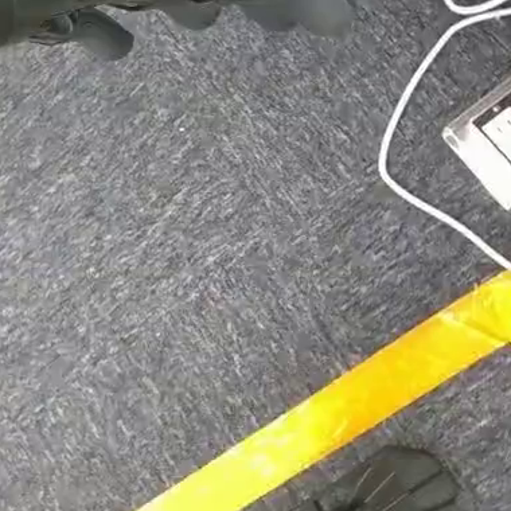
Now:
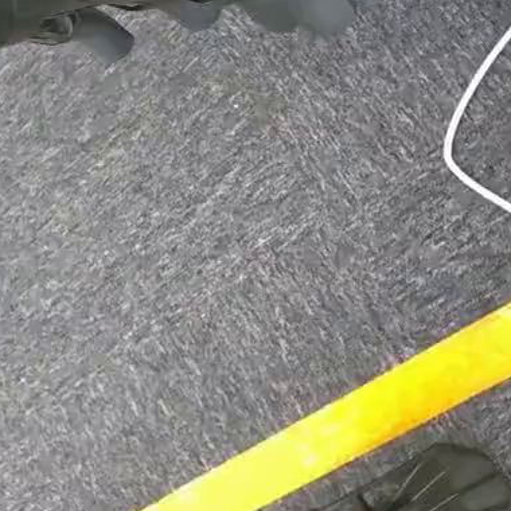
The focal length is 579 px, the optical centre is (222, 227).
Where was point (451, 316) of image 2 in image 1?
[393, 323]
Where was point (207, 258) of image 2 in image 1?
[160, 278]
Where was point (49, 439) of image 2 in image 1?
[10, 467]
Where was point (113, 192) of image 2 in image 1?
[65, 218]
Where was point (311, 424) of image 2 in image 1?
[266, 435]
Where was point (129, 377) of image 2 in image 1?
[88, 399]
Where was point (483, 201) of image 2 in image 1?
[417, 210]
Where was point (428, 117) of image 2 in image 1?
[363, 134]
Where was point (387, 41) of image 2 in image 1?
[322, 62]
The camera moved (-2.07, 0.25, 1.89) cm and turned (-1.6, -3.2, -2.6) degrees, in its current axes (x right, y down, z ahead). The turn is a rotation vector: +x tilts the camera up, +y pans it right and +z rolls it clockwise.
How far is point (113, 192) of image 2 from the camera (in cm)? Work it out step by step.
Match in image 1: (65, 218)
Lens distortion: small
Corrected for the turn = (65, 218) rotated by (1.6, 3.2, 2.6) degrees = (100, 196)
Parallax in x = 100 - 113 = -13 px
Pixels from centre = 100 - 222 = -122 px
Depth = (focal length * move right - pixels from centre * move ahead) / parallax = (579 * (-2.07) - (-122) * 1.89) / (-13) = (-1198.53 - (-230.58)) / (-13) = -967.95 / (-13) = 74.5 cm
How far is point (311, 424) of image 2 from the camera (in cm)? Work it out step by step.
Match in image 1: (266, 435)
Lens distortion: small
Corrected for the turn = (266, 435) rotated by (1.6, 3.2, 2.6) degrees = (289, 420)
Parallax in x = 289 - 311 = -22 px
Pixels from centre = 289 - 222 = 67 px
Depth = (focal length * move right - pixels from centre * move ahead) / parallax = (579 * (-2.07) - 67 * 1.89) / (-22) = (-1198.53 - 126.63) / (-22) = -1325.16 / (-22) = 60.2 cm
